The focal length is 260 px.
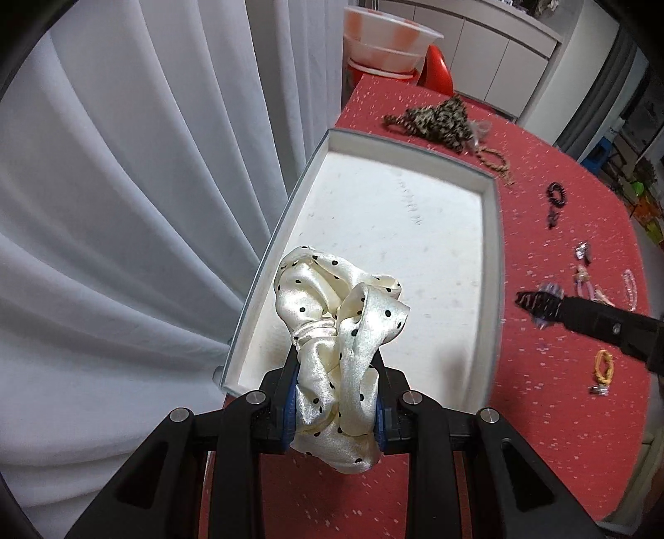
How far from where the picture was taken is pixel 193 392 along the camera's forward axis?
526 millimetres

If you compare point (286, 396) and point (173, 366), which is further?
point (173, 366)

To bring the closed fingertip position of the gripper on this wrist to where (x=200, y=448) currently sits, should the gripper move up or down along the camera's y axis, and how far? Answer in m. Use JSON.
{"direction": "down", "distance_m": 0.020}

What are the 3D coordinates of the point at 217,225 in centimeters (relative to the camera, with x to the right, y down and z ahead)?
(-18.8, -9.5, 38.0)

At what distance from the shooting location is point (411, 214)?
0.258 metres

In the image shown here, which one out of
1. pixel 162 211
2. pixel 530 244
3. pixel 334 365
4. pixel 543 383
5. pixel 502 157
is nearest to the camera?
pixel 334 365

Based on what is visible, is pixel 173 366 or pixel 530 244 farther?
pixel 173 366

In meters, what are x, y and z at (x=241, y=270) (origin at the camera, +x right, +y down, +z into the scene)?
(-0.201, -0.030, 0.532)

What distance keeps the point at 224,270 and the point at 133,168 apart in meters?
0.311

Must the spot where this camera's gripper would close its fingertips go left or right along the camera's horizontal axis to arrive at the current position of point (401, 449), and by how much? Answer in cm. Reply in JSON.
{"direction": "right", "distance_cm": 2.2}

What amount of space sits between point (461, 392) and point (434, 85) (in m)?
0.827

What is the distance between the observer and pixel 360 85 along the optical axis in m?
0.366

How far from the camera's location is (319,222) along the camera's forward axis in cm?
25.4

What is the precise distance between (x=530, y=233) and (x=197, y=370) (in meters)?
0.715

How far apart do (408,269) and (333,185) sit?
0.404ft

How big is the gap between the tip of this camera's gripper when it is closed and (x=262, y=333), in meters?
0.108

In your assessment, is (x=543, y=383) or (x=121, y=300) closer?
(x=543, y=383)

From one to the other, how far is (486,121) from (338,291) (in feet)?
1.305

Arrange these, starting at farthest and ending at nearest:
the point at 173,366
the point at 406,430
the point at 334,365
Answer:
the point at 173,366, the point at 334,365, the point at 406,430

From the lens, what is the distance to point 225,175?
0.367 metres

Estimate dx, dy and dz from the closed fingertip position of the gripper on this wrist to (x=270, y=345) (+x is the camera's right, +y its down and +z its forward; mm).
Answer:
(-55, 19, 85)

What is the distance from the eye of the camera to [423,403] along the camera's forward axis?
0.076 m

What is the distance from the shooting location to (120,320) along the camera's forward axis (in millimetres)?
232

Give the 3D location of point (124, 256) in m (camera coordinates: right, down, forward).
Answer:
(-0.252, -0.034, 0.233)

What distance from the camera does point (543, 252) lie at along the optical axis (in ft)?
0.830

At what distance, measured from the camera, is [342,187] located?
0.270m

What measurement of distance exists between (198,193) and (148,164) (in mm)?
93
